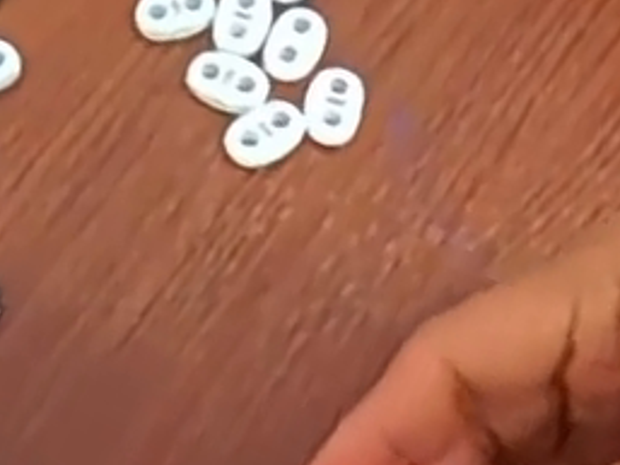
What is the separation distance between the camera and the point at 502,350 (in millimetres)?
268

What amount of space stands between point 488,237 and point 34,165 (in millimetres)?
122

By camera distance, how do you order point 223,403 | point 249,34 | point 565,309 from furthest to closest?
point 249,34
point 223,403
point 565,309

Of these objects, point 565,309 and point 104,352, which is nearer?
point 565,309

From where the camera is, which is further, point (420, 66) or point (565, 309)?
point (420, 66)

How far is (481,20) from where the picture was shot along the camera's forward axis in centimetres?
39.7

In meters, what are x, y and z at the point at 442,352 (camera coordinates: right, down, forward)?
(0.026, 0.024, 0.272)

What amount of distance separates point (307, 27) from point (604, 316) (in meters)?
0.150

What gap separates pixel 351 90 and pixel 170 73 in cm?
5.0

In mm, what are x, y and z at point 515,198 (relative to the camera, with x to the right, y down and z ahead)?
(54, -9, 372)

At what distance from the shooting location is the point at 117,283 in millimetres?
351

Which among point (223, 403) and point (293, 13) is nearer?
point (223, 403)

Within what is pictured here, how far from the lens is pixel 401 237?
1.197 feet

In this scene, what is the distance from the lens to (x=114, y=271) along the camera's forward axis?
35.3 centimetres

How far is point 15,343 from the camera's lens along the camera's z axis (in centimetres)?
34.1

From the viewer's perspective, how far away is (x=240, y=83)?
37.4cm

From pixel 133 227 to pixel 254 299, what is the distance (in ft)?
0.123

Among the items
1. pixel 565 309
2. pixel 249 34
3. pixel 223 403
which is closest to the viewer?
pixel 565 309

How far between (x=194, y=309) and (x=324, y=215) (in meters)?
0.044

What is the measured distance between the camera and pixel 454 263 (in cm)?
35.9

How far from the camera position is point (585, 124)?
38.6 centimetres

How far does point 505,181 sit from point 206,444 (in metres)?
0.108

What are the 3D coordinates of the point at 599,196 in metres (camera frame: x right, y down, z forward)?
(0.077, -0.010, 0.377)
